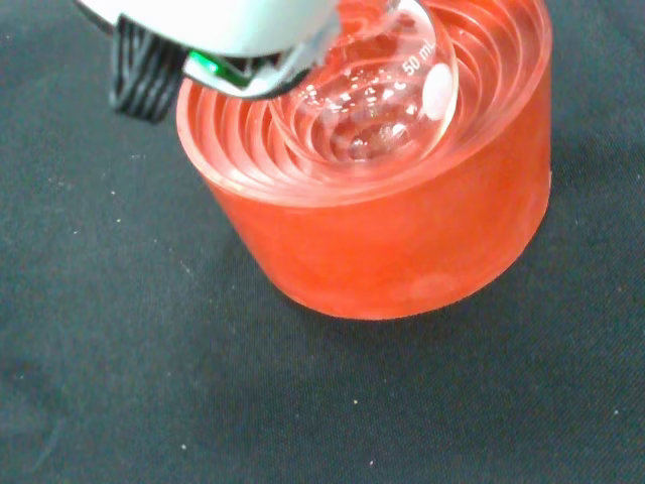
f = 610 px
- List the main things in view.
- Glass flask, red holder, white device, black cables, dark cloth
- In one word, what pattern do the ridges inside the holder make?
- Rings
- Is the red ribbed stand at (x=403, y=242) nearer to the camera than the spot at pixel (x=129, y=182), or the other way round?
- the red ribbed stand at (x=403, y=242)
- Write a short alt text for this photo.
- A clear glass flask rests in a round red holder on dark fabric, with part of a white device above it.
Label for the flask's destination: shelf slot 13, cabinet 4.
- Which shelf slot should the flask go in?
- The flask should go in shelf slot 13.
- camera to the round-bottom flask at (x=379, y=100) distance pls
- 148 millimeters
